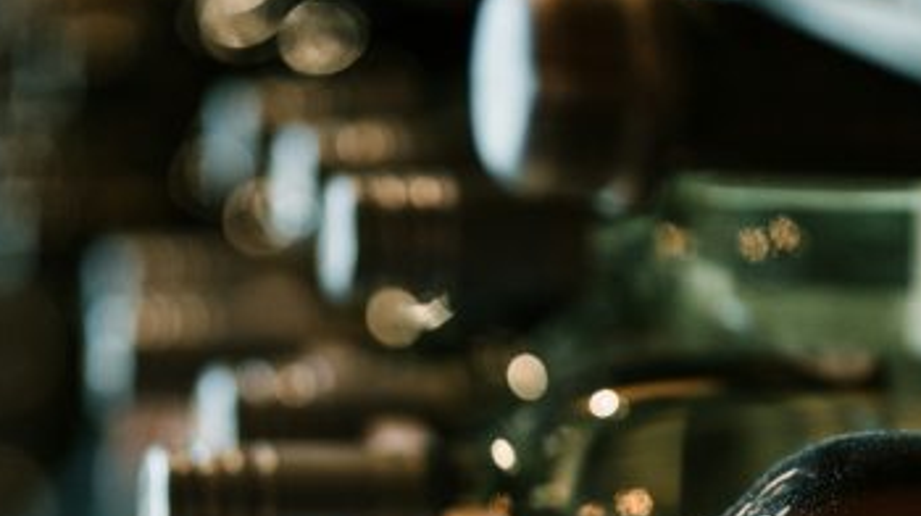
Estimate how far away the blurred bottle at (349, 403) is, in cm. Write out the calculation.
Endpoints: (193, 405), (504, 378)
True span: about 8.5 cm
Span in the image = sqrt((504 - 193)^2 + (405 - 378)^2) = 312 px
Focal length: about 3130 px
Distance from the camera = focal length * true span / span in the image = 3130 * 8.5 / 312 = 85.3 cm
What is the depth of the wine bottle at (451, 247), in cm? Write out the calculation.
Endpoints: (315, 258), (587, 258)
True span: about 7.7 cm
Span in the image = 587 - 315 = 272 px
Distance from the camera = focal length * true span / span in the image = 3130 * 7.7 / 272 = 88.6 cm
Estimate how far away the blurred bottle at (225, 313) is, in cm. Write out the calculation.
Endpoints: (82, 360), (336, 316)
True span: about 9.0 cm
Span in the image = sqrt((336 - 82)^2 + (360 - 316)^2) = 258 px
Distance from the camera = focal length * true span / span in the image = 3130 * 9.0 / 258 = 109.2 cm
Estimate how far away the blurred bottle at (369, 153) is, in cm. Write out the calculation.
Endpoints: (265, 158), (449, 158)
True span: about 6.2 cm
Span in the image = 449 - 265 = 184 px
Distance from the camera = focal length * true span / span in the image = 3130 * 6.2 / 184 = 105.5 cm
